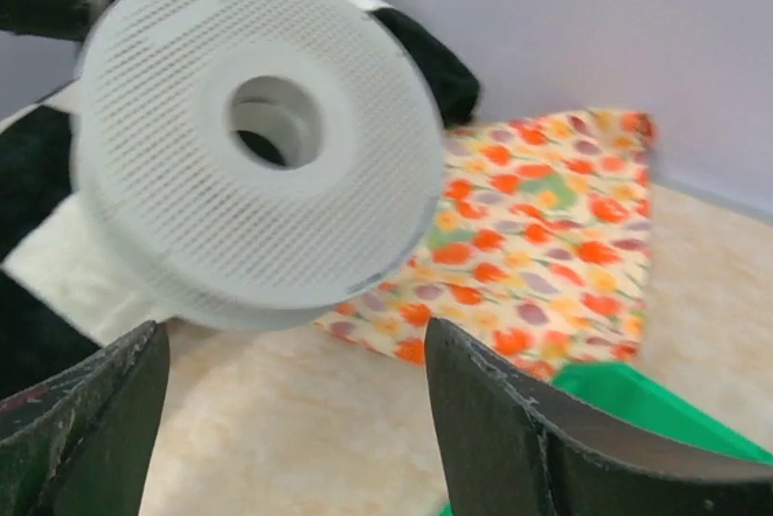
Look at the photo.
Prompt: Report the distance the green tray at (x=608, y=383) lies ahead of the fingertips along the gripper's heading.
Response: 14.1 centimeters

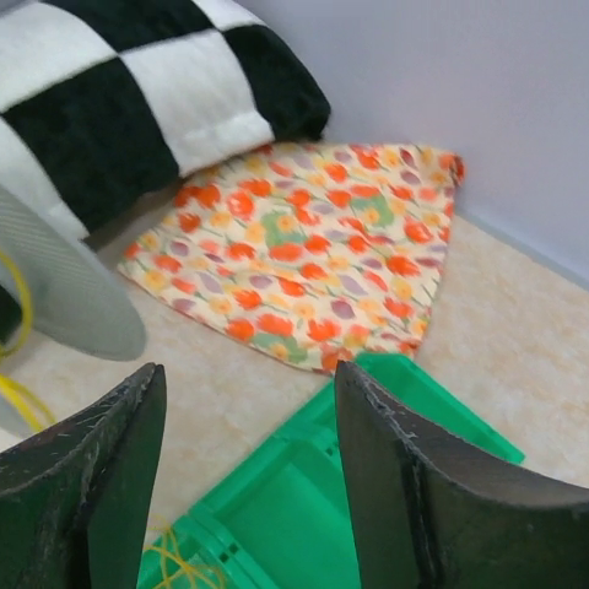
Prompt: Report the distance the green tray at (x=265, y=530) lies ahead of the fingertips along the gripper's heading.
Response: 7.0 centimeters

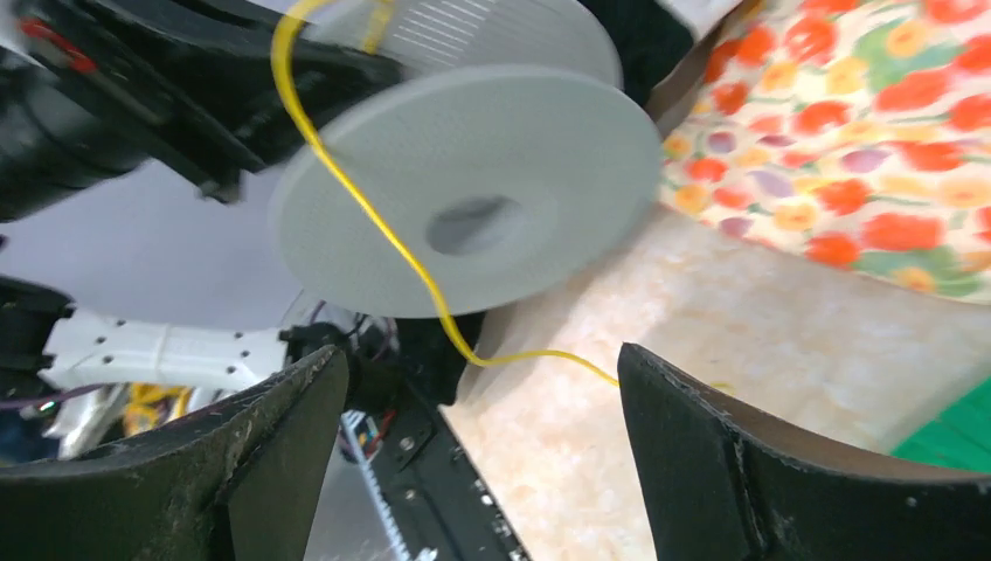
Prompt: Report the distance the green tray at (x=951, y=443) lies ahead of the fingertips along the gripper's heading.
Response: 2.4 centimeters

